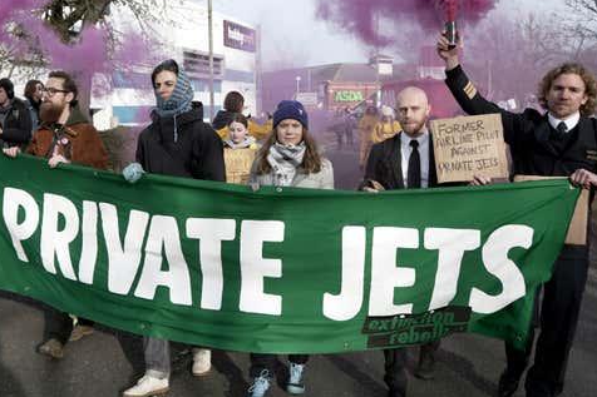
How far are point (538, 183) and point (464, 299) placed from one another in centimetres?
74

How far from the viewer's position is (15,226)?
3554 millimetres

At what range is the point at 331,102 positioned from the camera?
3038 inches

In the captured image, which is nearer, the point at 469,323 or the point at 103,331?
the point at 469,323

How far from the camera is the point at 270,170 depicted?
3.37 m

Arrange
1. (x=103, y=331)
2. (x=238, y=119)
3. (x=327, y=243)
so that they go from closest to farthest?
(x=327, y=243), (x=103, y=331), (x=238, y=119)

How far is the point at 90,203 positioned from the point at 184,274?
0.76m

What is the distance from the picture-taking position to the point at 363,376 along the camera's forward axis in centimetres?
375

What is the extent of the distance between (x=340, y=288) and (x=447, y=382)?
1.20 meters

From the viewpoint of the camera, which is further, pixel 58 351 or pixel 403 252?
pixel 58 351

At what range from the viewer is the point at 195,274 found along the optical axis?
3.15 metres

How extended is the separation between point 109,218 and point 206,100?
3294 cm

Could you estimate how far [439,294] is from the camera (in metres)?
3.09

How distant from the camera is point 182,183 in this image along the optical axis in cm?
307

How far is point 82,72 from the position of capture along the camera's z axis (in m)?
14.7

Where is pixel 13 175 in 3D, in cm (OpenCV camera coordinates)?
(-190, -15, 357)

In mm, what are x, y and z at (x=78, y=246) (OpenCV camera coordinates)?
(-1376, 298, 3379)

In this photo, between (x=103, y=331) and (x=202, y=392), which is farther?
(x=103, y=331)

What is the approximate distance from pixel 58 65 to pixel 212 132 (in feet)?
40.6

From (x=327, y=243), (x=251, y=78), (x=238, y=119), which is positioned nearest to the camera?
(x=327, y=243)

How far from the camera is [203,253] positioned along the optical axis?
3.10 metres

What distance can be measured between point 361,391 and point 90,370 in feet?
5.86

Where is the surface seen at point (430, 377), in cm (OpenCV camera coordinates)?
(86, 118, 374)
